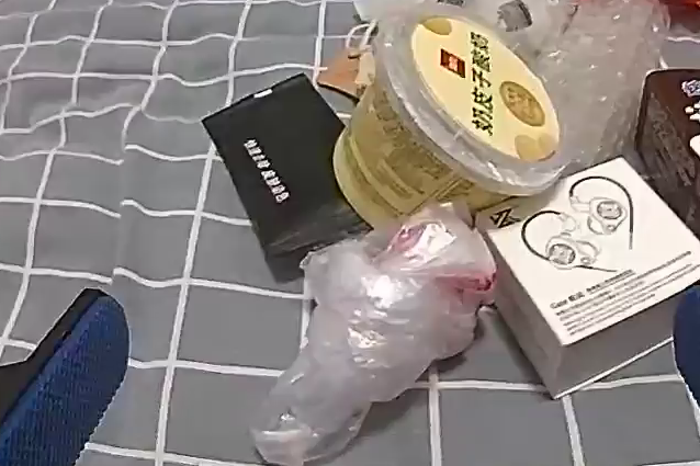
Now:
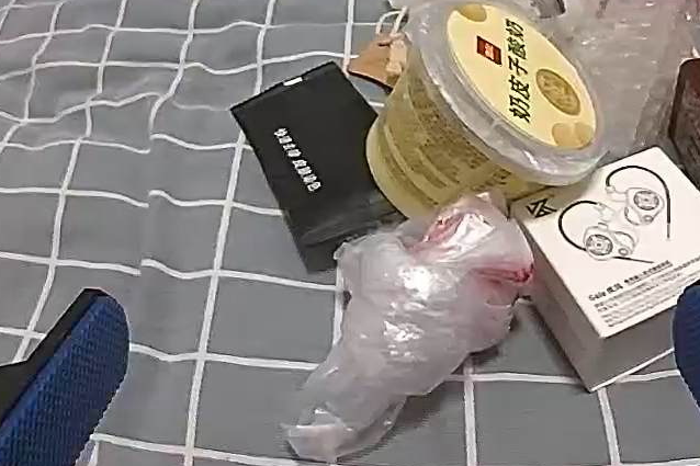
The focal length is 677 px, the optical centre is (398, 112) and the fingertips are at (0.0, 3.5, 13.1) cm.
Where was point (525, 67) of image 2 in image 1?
[488, 79]
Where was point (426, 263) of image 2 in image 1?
[389, 272]
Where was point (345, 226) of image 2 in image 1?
[311, 236]
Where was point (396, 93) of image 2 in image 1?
[362, 105]
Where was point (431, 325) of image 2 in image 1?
[394, 333]
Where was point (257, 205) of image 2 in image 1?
[226, 215]
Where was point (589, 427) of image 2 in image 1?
[554, 433]
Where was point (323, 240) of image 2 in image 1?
[290, 250]
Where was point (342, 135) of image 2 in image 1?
[310, 146]
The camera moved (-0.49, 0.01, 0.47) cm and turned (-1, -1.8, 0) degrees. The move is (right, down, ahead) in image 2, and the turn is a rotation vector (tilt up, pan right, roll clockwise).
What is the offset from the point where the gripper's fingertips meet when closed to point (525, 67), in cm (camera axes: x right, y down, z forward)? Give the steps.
In image 1: (488, 79)
Lens distortion: small
Corrected for the turn = (488, 79) rotated by (1, 1.8, 0) degrees = (510, 67)
Shift in x = 510 - 525 = -15 px
Pixels from centre = 510 - 398 = 112 px
Depth = (focal length * move right - pixels from centre * move ahead) / shift = (677 * (-0.49) - 112 * 0.47) / (-15) = (-331.73 - 52.64) / (-15) = -384.37 / (-15) = 25.6 cm
Right of the camera = (x - centre x) * depth / focal length = (525 - 398) * 25.6 / 677 = 4.8 cm
Down from the camera = (y - centre y) * depth / focal length = (67 - 112) * 25.6 / 677 = -1.7 cm
Offset = (right, down, depth) - fingertips = (4.8, -1.7, 25.6) - (0.0, 3.5, 13.1) = (4.8, -5.2, 12.5) cm
If I closed now, would that point be between the fingertips? no
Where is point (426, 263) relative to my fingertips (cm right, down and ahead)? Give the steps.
In image 1: (389, 272)
Lens distortion: small
Corrected for the turn = (389, 272) rotated by (1, 1.8, 0) degrees = (410, 260)
Shift in x = 410 - 426 = -16 px
Pixels from centre = 410 - 398 = 12 px
Depth = (focal length * move right - pixels from centre * move ahead) / shift = (677 * (-0.49) - 12 * 0.47) / (-16) = (-331.73 - 5.64) / (-16) = -337.37 / (-16) = 21.1 cm
Right of the camera = (x - centre x) * depth / focal length = (426 - 398) * 21.1 / 677 = 0.9 cm
Down from the camera = (y - centre y) * depth / focal length = (263 - 112) * 21.1 / 677 = 4.7 cm
Offset = (right, down, depth) - fingertips = (0.9, 4.7, 21.1) - (0.0, 3.5, 13.1) = (0.9, 1.2, 8.0) cm
If I closed now, would that point be between the fingertips? no
